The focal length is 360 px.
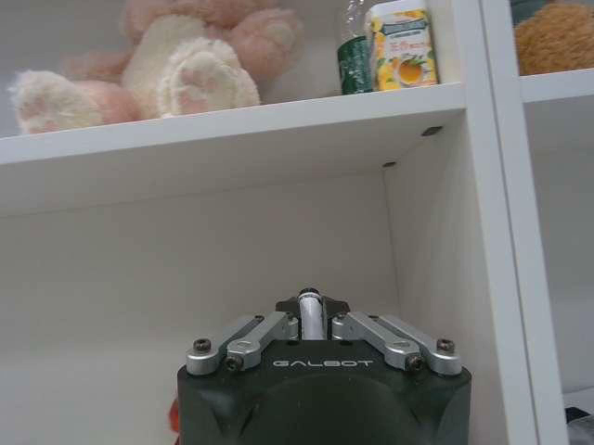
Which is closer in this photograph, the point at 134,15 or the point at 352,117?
the point at 352,117

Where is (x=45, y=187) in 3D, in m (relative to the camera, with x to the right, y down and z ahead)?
(-0.224, -0.034, 0.327)

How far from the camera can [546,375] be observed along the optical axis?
0.23m

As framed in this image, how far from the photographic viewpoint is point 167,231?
47.7cm

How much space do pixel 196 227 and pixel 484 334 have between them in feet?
1.16

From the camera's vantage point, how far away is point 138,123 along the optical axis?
0.24 metres

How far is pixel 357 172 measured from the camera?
459mm

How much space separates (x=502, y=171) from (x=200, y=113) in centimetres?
20.3

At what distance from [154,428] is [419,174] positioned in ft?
1.48

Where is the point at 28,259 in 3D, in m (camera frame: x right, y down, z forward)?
(-0.352, 0.045, 0.480)

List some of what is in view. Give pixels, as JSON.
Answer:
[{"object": "thin black-and-white marker", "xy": [310, 310]}]

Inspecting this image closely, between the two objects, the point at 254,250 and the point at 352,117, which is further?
the point at 254,250

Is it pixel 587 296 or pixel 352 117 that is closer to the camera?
pixel 352 117

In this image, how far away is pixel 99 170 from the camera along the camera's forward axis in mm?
288

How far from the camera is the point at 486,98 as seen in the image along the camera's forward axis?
0.778 feet

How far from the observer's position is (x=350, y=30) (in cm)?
33.6

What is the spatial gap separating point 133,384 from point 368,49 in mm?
479

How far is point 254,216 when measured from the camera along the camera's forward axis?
1.561 ft
